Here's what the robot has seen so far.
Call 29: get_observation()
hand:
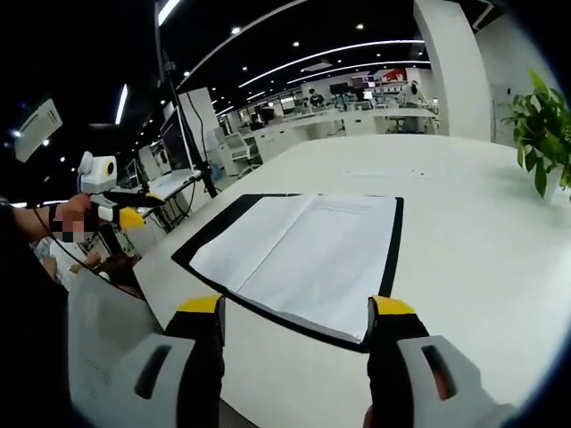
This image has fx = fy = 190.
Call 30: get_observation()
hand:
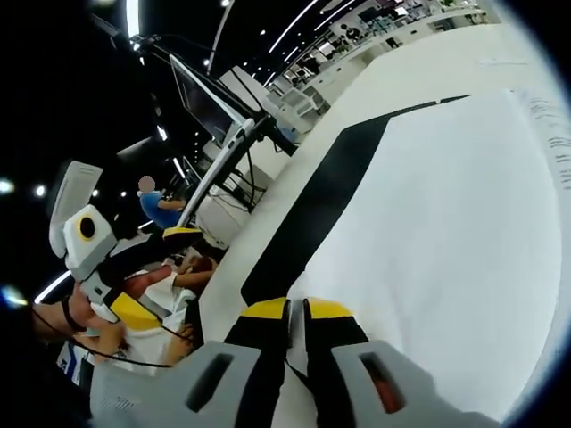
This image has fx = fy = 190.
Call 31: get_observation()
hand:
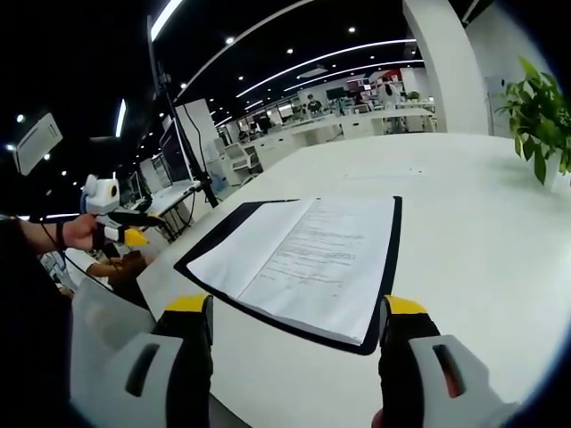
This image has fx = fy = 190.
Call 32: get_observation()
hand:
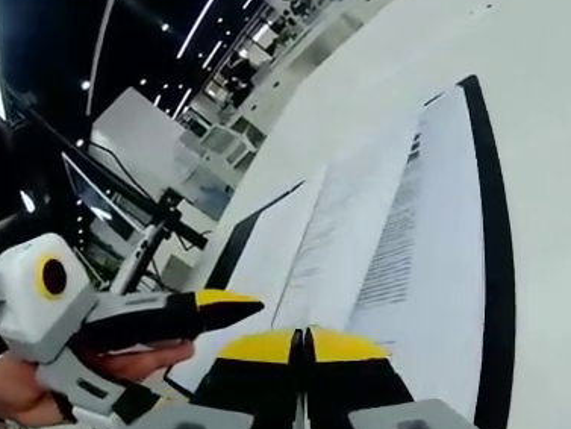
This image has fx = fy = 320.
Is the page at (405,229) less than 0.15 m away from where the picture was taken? no
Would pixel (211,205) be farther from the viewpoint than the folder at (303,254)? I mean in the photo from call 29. yes
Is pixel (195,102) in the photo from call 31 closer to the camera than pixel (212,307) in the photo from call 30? no
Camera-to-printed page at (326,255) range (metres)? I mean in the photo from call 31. 0.280 m
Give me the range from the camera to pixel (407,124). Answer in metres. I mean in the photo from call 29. 3.526 m
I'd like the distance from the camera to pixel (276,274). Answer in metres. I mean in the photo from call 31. 0.278 m
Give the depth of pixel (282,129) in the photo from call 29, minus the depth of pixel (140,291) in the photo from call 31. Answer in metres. 2.212 m
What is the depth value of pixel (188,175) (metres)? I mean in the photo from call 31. 0.557 m
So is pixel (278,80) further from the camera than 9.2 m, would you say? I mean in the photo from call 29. no
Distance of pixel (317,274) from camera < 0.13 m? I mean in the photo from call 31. no
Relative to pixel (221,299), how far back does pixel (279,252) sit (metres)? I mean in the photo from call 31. 0.047 m
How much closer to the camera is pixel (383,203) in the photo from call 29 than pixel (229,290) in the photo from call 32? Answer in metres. 0.082 m
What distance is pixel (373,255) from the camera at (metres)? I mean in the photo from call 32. 0.220 m
